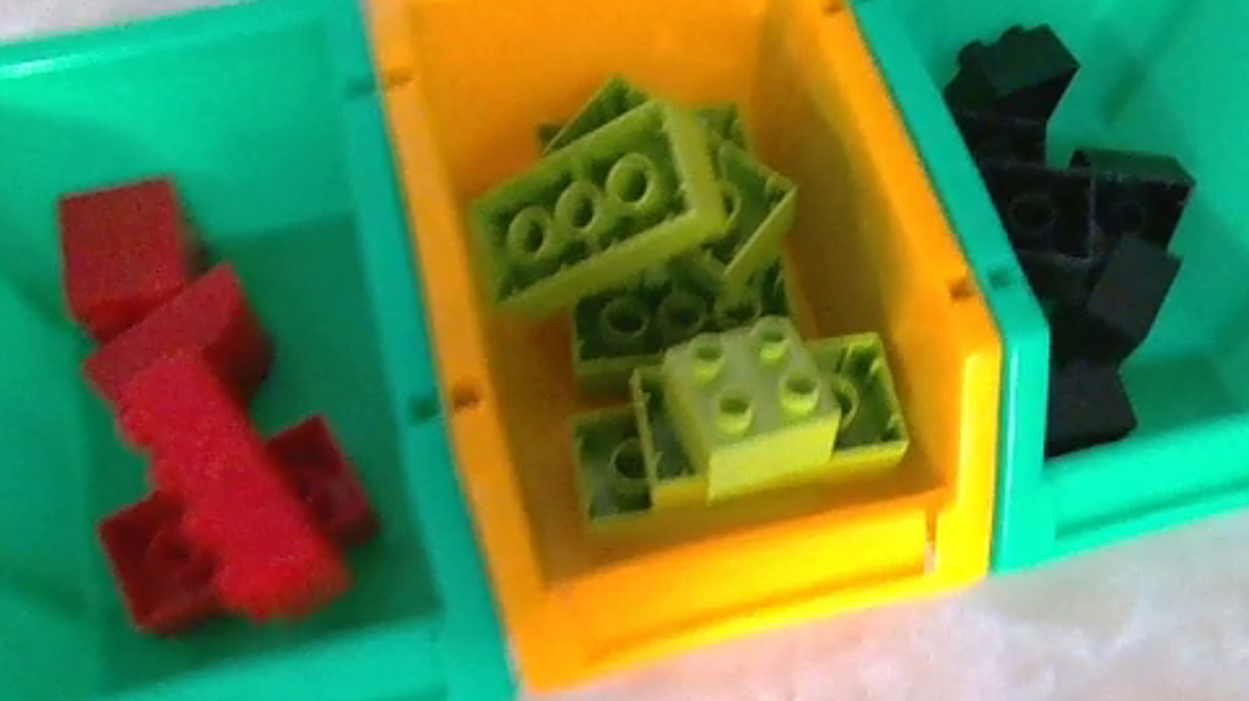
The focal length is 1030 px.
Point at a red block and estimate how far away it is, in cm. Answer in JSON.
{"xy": [131, 242], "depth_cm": 27.9}
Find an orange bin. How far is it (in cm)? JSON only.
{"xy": [717, 14], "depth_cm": 28.6}
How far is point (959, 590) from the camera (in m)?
0.292
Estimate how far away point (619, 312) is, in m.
0.285
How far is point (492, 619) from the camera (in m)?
0.231
